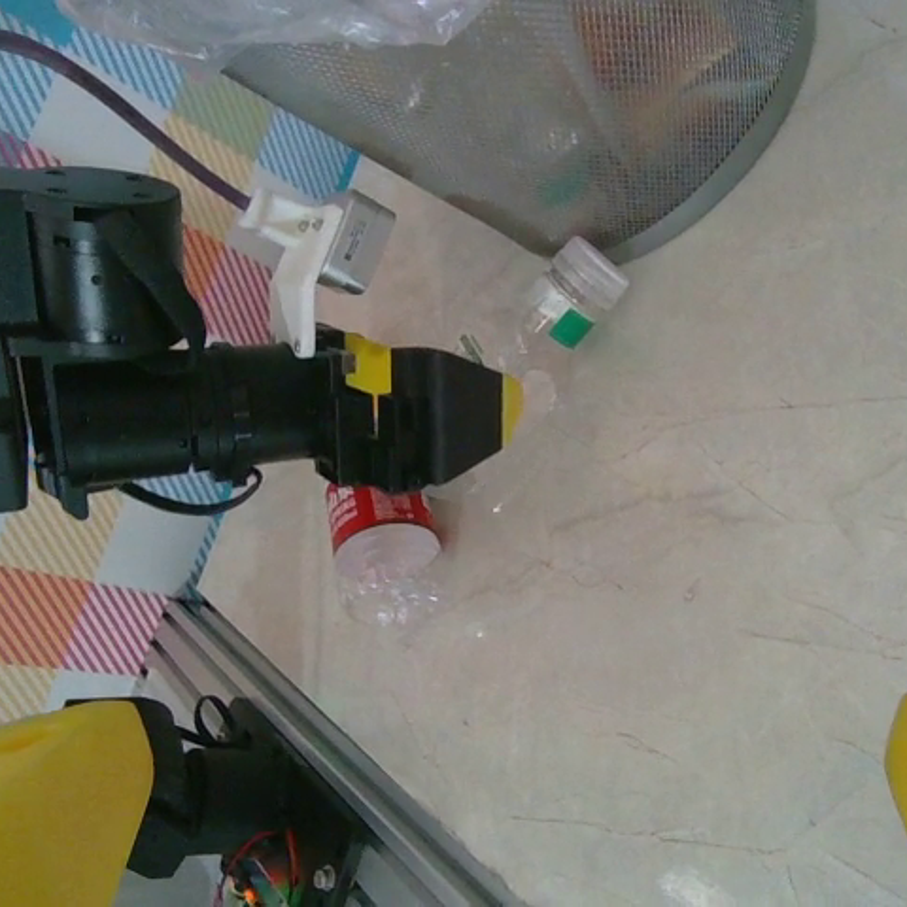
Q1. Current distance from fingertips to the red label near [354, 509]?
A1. 35.2 cm

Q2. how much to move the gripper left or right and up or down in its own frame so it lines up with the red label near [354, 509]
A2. 9.0 cm left and 14.7 cm down

